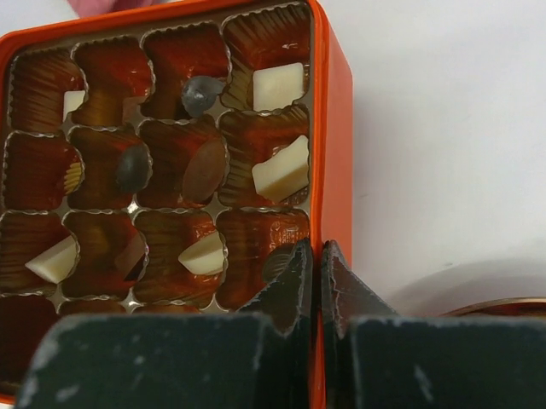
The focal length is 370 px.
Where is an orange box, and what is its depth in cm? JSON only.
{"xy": [339, 128], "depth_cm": 16.3}
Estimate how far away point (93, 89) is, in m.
0.191
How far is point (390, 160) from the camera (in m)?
0.250
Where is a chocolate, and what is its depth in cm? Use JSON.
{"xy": [280, 84], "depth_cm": 17.4}
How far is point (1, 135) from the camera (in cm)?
18.3
